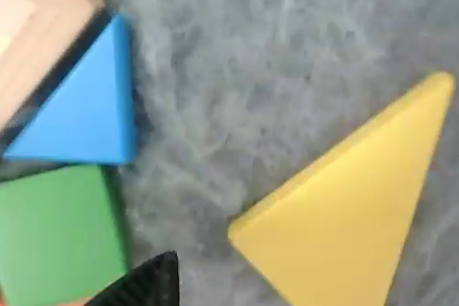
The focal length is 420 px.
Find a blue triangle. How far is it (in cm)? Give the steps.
Position in the image: (84, 125)
Edge pixels: (60, 84), (134, 144)
Size in pixels = √((134 − 60)² + (144 − 84)²) = 95 px
Physical size ≈ 2.2 cm
Depth = focal length × physical size / size in pixels = 420 × 2.2 / 95 = 9.7 cm
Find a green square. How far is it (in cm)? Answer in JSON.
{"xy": [50, 225], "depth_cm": 11.3}
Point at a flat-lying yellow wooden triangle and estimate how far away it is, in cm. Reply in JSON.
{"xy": [324, 237], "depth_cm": 11.7}
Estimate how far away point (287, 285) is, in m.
0.124
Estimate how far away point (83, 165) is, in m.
0.108
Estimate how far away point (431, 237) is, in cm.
12.5
